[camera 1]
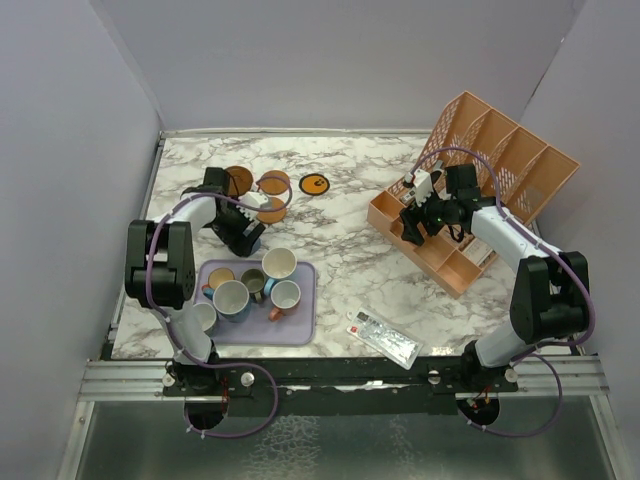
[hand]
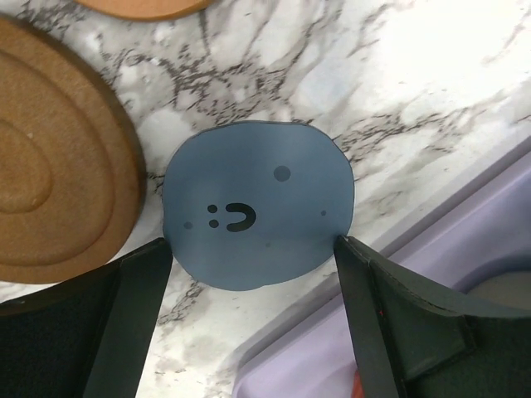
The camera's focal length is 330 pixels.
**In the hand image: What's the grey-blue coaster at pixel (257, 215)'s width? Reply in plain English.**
The grey-blue coaster at pixel (257, 215): about 82 mm.

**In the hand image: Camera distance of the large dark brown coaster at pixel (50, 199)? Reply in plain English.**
Roughly 130 mm.

